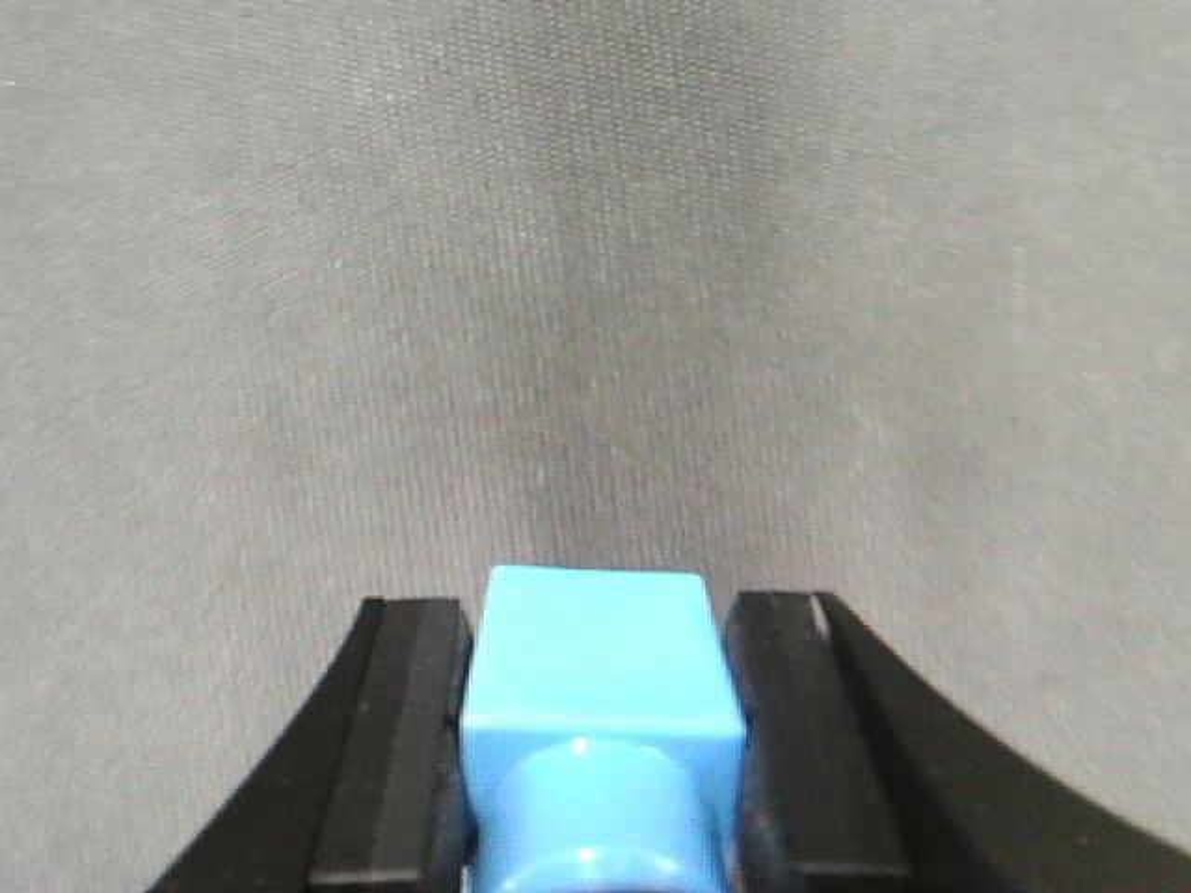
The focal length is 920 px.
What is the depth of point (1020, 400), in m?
0.217
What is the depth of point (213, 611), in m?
0.226
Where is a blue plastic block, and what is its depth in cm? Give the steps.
Pixel: (602, 707)
Endpoints: (462, 729), (743, 729)
Size in pixels = 743 - 462 = 281 px
True size ≈ 2.6 cm
Depth = focal length · true size / size in pixels = 920 · 2.6 / 281 = 8.5 cm
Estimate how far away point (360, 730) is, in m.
0.085
